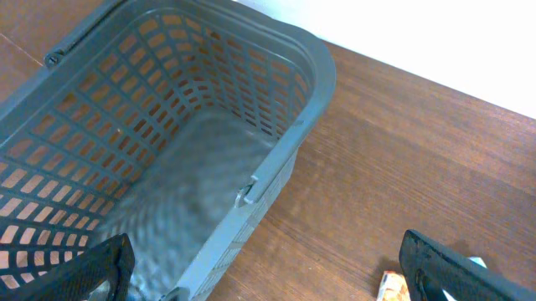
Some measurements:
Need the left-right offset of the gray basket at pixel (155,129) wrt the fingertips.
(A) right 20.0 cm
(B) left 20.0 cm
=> B
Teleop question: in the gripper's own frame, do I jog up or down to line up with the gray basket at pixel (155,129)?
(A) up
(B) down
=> B
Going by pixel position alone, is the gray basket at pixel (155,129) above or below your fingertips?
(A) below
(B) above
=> B
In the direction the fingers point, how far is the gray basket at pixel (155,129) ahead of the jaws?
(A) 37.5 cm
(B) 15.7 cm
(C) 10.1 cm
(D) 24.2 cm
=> A
